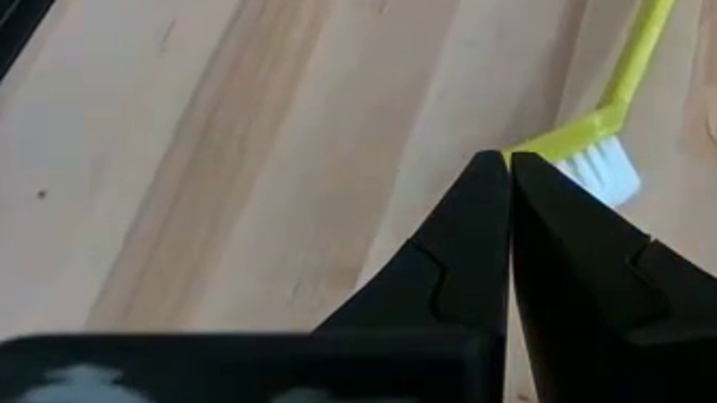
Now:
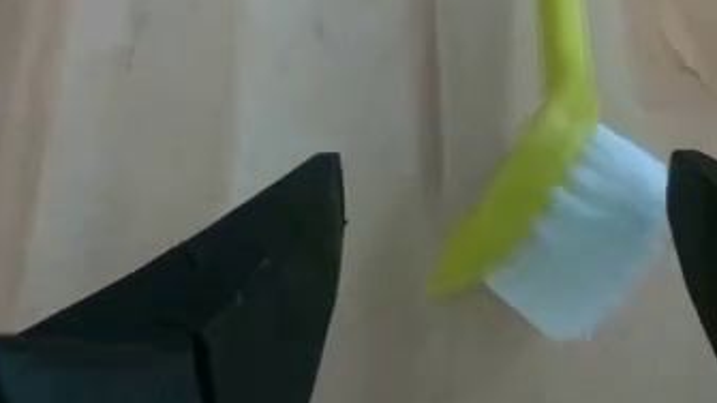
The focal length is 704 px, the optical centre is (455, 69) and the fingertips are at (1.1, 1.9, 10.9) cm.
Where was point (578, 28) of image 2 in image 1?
[634, 81]
